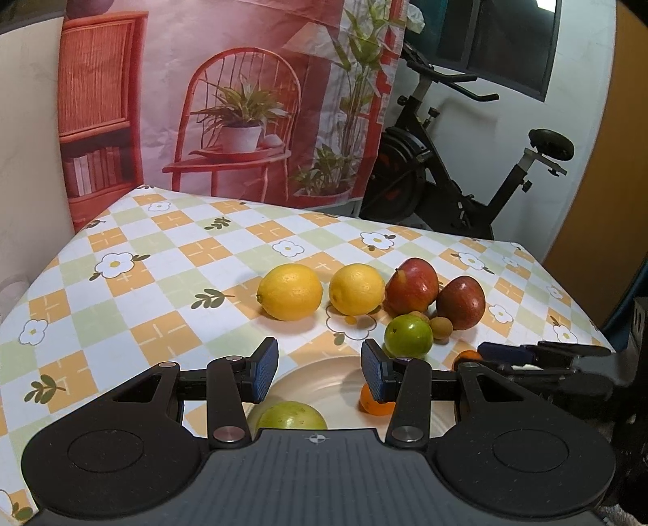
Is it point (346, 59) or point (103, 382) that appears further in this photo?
point (346, 59)

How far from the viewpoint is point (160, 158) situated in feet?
2.24

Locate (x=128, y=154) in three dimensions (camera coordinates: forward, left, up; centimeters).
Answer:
(60.4, 47.0, 29.6)

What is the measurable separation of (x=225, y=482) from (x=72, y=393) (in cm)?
24.2

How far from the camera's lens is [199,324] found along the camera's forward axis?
10.95 inches

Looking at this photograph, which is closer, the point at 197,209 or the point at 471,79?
the point at 197,209

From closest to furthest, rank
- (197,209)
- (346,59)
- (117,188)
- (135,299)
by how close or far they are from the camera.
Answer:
(135,299), (197,209), (117,188), (346,59)

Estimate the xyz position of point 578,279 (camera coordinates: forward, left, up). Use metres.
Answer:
(0.676, -0.802, -0.019)

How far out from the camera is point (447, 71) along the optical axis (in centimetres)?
123.7

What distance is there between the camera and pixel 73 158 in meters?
0.49

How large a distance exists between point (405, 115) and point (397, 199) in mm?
416

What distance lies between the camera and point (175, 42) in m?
0.51

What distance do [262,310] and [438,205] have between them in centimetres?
120.5

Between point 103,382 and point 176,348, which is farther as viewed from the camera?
point 176,348

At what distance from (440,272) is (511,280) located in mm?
162

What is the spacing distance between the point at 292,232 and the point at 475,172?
128.3 cm

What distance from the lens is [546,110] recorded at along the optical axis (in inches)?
37.16

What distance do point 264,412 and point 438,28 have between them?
2084mm

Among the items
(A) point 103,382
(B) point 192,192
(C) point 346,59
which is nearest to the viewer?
(A) point 103,382

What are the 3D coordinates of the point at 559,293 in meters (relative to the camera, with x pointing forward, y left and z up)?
(0.460, -0.481, -0.040)

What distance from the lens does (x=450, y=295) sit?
315 mm

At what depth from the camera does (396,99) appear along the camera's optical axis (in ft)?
4.13

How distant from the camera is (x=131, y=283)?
301 millimetres
